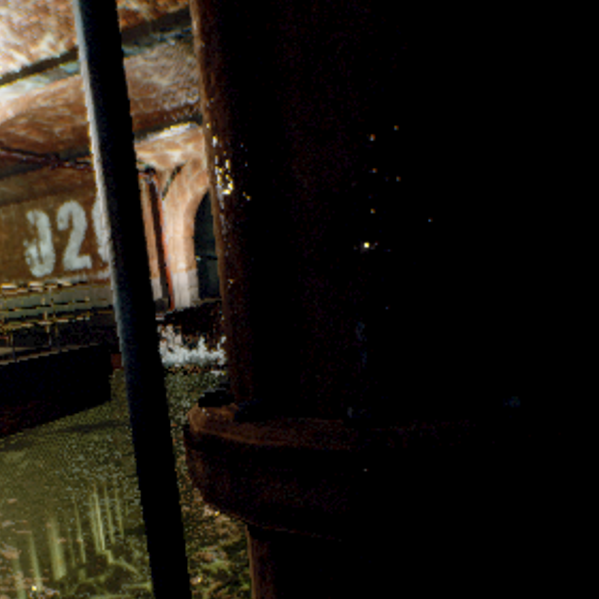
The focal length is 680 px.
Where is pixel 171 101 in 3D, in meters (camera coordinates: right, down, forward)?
(-2.68, -3.88, 14.68)

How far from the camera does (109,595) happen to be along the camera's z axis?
471 inches

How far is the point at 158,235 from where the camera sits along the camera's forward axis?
21433 millimetres

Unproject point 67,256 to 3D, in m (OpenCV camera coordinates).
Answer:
(-7.79, -1.41, 22.65)

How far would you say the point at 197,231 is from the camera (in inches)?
924

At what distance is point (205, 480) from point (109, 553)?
12.9 m

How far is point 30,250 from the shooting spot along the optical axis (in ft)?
75.9

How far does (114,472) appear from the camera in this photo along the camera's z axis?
45.4 feet

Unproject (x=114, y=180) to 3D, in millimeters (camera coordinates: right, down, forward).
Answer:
(-418, -259, 1559)

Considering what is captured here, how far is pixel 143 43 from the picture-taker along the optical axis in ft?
33.7

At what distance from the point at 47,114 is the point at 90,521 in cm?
847

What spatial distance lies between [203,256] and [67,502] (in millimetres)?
12607

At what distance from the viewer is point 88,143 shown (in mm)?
16276

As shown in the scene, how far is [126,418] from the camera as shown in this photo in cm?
1963

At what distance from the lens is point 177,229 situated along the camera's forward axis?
21212 millimetres
